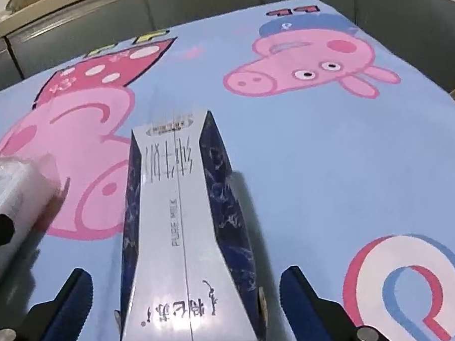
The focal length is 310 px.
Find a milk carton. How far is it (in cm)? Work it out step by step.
Position in the image: (183, 249)
Endpoints: (122, 256), (253, 256)
Apparent size = 253 − 122 = 131 px
Real size ≈ 4.8 cm
Depth = focal length × real size / apparent size = 310 × 4.8 / 131 = 11.4 cm
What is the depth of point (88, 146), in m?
0.252
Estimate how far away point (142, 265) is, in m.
0.105
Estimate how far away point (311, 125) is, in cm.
20.3
